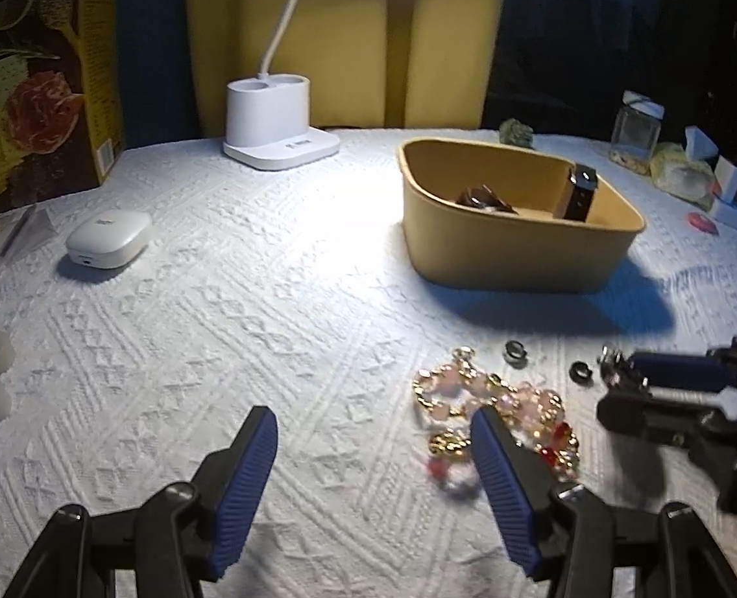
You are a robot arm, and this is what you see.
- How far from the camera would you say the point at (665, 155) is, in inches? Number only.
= 16.6
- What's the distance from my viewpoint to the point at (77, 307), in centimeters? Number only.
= 19.1
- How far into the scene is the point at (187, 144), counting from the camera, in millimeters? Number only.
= 398
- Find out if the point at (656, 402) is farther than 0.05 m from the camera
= Yes
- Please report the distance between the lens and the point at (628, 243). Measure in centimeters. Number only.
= 20.9
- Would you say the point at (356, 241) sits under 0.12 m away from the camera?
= No
